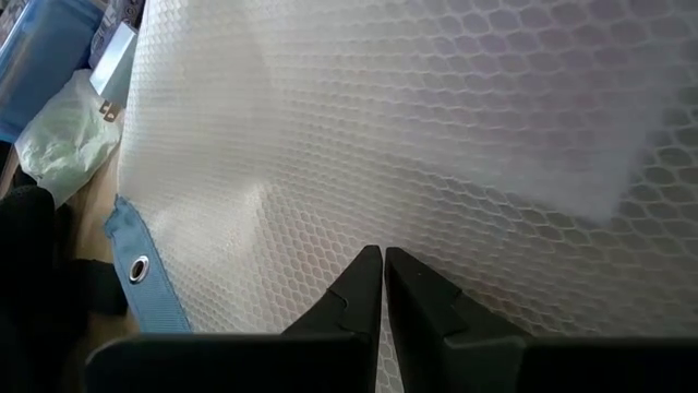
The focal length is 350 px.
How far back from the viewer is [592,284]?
0.08m

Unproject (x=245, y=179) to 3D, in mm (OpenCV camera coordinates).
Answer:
(-42, -8, 141)

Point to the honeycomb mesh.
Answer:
(437, 142)

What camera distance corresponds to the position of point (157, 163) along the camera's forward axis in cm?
17.4

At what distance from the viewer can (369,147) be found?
0.356 ft

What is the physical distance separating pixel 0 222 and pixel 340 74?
0.671 feet

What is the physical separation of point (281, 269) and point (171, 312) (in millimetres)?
63

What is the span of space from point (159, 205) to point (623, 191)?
18.2 centimetres

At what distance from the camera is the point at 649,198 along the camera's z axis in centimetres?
7.1

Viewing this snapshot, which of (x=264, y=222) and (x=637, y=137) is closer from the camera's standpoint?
(x=637, y=137)

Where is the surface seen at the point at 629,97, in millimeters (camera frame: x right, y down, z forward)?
(57, -21, 71)

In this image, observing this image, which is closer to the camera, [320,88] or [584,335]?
[584,335]

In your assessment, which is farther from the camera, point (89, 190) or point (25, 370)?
point (89, 190)

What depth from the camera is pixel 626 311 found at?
76mm

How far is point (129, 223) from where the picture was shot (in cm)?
17.8

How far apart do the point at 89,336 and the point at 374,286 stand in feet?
0.59

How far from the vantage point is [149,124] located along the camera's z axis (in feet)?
0.57

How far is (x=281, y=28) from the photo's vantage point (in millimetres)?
127
